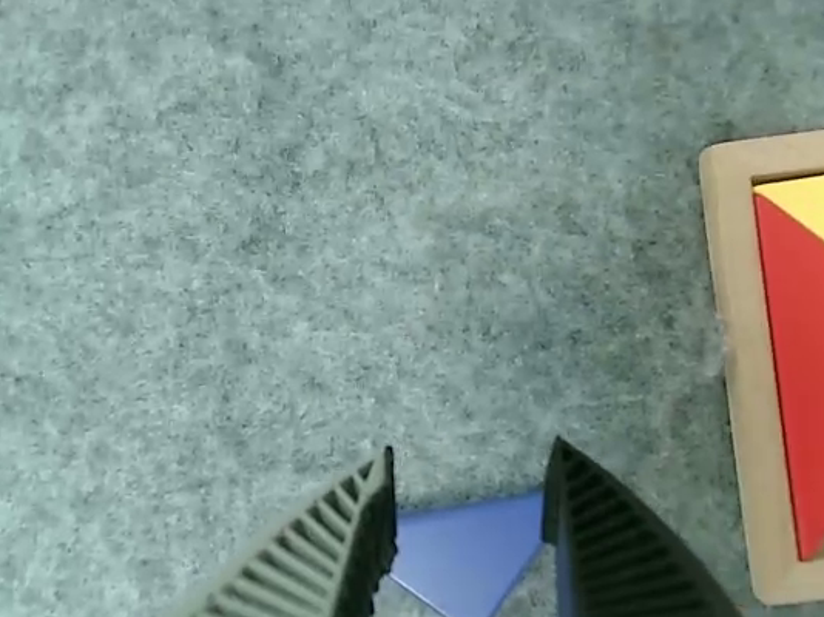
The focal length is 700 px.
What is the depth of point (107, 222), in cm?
19.7
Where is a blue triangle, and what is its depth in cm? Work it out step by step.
Pixel: (465, 554)
Edge pixels: (433, 511), (521, 575)
Apparent size = sqrt((521 - 433)^2 + (575 - 511)^2) = 109 px
Real size ≈ 2.9 cm
Distance = focal length * real size / apparent size = 700 * 2.9 / 109 = 18.6 cm
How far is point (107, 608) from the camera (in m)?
0.197
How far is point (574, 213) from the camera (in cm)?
19.4
